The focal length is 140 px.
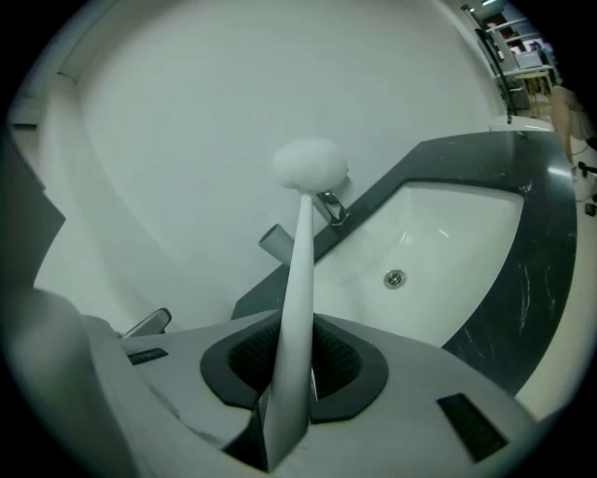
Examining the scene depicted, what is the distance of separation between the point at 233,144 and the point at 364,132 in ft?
1.55

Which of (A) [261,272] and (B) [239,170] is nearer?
(B) [239,170]

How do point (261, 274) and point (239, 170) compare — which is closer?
point (239, 170)

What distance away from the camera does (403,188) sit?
1.175 ft

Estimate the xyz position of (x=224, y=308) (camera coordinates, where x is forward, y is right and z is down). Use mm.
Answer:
(503, -304, 293)

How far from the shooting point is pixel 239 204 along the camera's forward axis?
44.3cm

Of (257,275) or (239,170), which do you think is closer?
(239,170)

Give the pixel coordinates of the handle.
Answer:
(299, 279)

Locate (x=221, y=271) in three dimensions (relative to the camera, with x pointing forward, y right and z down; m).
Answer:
(0.497, -0.297, 0.132)

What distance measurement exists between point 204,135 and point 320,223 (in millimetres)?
501

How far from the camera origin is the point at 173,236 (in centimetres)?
42.3

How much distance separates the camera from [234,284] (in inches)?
20.53

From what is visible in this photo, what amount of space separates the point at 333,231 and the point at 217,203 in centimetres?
39.2

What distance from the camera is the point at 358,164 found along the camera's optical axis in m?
0.47

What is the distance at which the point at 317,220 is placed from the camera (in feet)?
1.62

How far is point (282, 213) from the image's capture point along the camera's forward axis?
18.77 inches

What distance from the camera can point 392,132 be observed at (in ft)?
1.47

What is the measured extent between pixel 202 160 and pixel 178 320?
516mm
